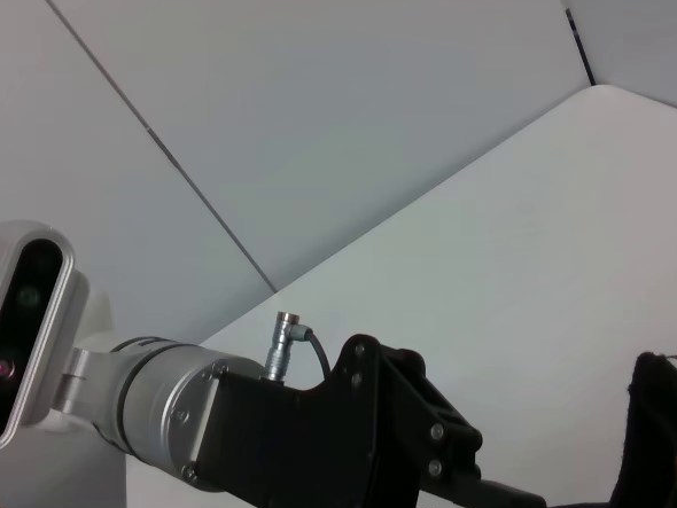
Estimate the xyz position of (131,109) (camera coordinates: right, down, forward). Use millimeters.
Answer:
(-182, -127, 616)

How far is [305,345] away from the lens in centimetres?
64.1

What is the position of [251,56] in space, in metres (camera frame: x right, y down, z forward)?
(-0.078, -0.177, 0.625)

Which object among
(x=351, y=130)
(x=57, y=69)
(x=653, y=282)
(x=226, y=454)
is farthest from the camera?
(x=351, y=130)

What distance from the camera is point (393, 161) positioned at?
2.349 ft

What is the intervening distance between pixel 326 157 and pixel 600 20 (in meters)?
0.285

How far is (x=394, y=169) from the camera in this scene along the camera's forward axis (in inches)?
28.39

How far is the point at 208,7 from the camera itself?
23.43 inches

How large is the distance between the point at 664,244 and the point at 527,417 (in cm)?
16.9

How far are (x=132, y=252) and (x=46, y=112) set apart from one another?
152mm

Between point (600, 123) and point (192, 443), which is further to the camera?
point (600, 123)

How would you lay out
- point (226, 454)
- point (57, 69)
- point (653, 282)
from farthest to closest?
1. point (57, 69)
2. point (653, 282)
3. point (226, 454)

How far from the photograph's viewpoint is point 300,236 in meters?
0.725

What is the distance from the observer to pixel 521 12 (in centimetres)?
68.1

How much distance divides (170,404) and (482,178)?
53.7 centimetres

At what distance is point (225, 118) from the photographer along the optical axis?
0.643 m

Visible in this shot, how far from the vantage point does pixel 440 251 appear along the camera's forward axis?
0.636 meters

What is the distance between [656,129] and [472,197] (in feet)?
0.557

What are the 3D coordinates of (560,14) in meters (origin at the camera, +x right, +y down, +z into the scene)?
(0.219, -0.237, 0.693)

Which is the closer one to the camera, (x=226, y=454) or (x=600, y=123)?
(x=226, y=454)

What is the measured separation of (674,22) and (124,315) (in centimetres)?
56.2

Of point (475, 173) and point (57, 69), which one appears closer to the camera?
point (57, 69)

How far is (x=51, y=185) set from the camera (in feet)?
2.051
